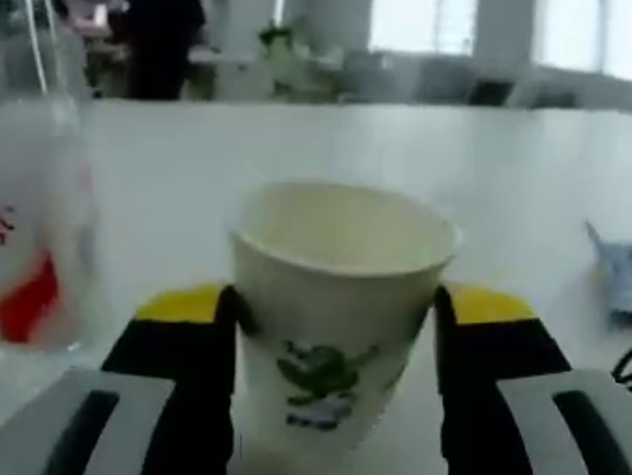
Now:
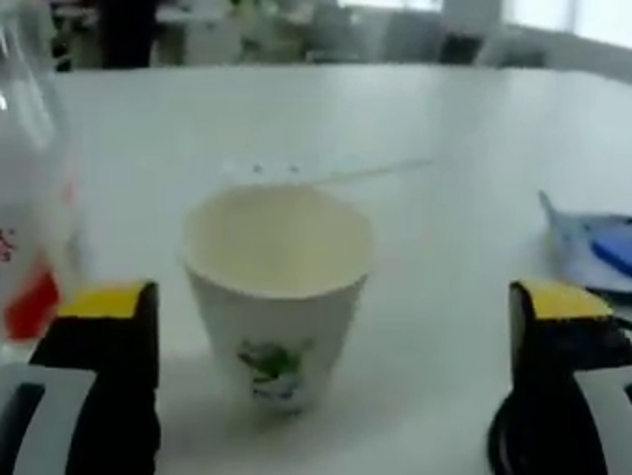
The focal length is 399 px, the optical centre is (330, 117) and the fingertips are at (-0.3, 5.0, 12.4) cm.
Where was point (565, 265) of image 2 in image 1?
[615, 294]
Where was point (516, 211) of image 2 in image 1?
[554, 246]
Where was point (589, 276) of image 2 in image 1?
out of view
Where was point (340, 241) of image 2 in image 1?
[408, 232]
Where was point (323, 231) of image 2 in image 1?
[389, 226]
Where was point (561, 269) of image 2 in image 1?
[611, 298]
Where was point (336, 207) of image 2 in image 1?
[400, 201]
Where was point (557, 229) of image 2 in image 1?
[607, 261]
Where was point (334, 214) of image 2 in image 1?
[399, 208]
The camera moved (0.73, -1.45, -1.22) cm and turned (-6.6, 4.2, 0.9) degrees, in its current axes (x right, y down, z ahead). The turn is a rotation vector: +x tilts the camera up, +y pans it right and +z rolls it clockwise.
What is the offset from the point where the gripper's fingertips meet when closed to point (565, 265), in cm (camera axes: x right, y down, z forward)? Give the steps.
Match in image 1: (615, 294)
Lens distortion: too large to triangulate
Depth: about 22.1 cm
Right of the camera: about 15.8 cm
Down from the camera: about 10.0 cm
Offset = (right, down, depth) - fingertips = (15.8, 10.0, 22.1) - (-0.3, 5.0, 12.4) = (16.1, 5.0, 9.7) cm
Between the fingers? no
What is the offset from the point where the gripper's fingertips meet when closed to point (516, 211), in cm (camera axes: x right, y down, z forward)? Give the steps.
Match in image 1: (554, 246)
Lens distortion: too large to triangulate
Depth: about 31.6 cm
Right of the camera: about 16.3 cm
Down from the camera: about 8.2 cm
Offset = (right, down, depth) - fingertips = (16.3, 8.2, 31.6) - (-0.3, 5.0, 12.4) = (16.6, 3.2, 19.2) cm
Between the fingers? no
